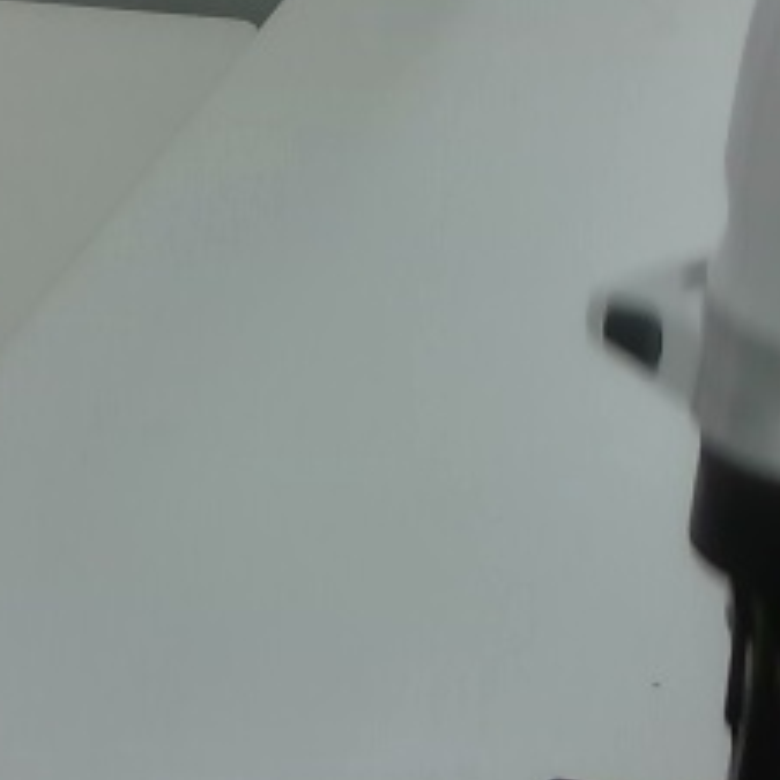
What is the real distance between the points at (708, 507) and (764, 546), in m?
0.024
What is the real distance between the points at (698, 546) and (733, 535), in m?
0.021
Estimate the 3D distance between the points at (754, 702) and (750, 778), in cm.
2.9
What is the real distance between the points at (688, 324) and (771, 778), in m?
0.153
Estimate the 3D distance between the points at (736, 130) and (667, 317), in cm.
7.9
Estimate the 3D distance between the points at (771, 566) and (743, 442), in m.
0.048
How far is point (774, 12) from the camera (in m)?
0.613
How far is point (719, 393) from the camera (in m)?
0.678
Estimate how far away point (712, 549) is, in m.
0.713
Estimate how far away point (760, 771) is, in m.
0.699
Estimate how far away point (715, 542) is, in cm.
71.0
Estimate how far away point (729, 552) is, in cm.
70.6
